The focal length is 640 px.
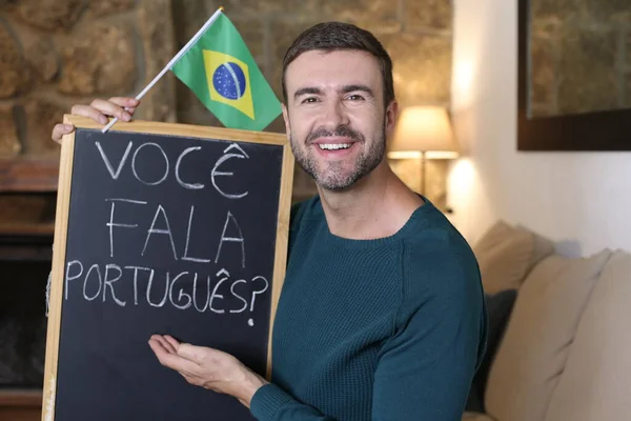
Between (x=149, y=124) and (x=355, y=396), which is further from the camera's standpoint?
(x=149, y=124)

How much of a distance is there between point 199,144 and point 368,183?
409mm

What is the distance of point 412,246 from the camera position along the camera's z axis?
0.99 m

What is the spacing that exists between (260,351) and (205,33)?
0.65 meters

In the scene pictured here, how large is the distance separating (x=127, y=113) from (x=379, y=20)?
227 cm

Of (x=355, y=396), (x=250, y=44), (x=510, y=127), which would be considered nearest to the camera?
(x=355, y=396)

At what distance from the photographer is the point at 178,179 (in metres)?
1.30

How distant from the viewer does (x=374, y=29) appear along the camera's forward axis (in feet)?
10.8

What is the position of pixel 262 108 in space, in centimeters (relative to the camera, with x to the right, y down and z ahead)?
(-11, -22, 137)

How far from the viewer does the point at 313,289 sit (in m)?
1.12

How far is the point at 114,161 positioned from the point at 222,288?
33 centimetres

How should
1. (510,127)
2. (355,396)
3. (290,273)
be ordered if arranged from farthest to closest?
(510,127)
(290,273)
(355,396)

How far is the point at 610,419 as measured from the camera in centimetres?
133

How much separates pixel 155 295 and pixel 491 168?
1879mm

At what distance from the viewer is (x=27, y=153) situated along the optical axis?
3.01m

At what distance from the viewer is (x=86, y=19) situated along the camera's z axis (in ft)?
9.78

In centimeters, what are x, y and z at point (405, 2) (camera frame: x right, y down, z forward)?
(46, -107, 331)

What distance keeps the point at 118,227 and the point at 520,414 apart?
44.2 inches

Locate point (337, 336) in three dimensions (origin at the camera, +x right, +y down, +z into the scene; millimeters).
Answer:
(35, 202, 1036)

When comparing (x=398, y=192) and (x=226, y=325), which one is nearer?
(x=398, y=192)

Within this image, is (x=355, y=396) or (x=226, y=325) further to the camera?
(x=226, y=325)

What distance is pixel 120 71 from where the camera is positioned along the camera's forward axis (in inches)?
118

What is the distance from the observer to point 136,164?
1.28 metres
